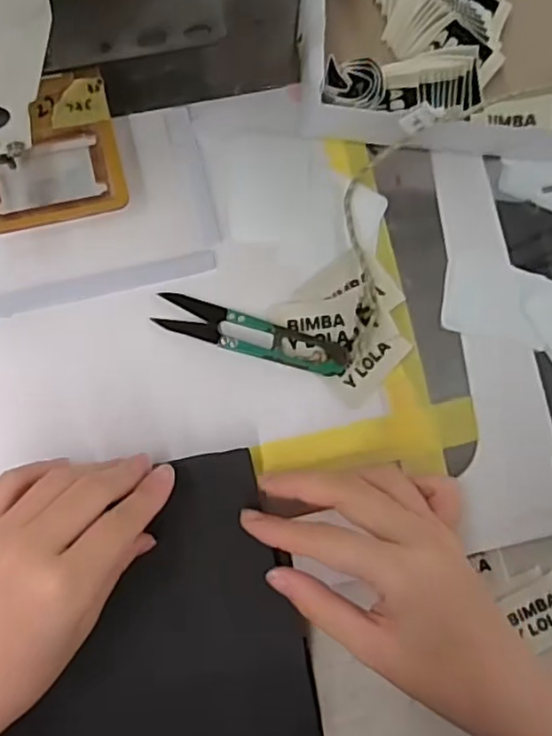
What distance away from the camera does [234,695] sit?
337mm

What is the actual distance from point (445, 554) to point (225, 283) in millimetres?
174

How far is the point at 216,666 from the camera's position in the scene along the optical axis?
336 mm

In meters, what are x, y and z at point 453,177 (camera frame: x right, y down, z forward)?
(0.096, -0.109, 0.385)

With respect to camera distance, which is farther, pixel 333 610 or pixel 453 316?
pixel 453 316

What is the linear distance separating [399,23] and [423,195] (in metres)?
0.10

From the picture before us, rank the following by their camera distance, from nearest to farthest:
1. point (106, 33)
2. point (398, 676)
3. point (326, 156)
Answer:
point (398, 676) < point (106, 33) < point (326, 156)

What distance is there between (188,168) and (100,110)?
57mm

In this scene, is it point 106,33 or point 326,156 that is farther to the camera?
point 326,156

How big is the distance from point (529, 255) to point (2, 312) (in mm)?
300

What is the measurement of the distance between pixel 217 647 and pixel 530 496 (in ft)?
0.63

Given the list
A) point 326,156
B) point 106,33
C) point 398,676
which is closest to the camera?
point 398,676

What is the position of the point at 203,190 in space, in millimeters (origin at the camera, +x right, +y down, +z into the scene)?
(-44, -99, 352)

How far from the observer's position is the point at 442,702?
0.28 meters

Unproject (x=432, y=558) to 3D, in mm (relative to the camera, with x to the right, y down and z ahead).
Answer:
(63, 83, 280)

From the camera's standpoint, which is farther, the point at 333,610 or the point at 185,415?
the point at 185,415

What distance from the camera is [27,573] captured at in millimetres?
228

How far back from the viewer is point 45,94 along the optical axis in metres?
0.32

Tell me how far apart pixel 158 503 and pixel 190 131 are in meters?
0.21

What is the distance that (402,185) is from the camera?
0.38m

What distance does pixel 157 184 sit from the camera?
0.35 m

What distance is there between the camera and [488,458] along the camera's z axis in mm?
370

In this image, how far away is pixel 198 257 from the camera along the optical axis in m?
0.35
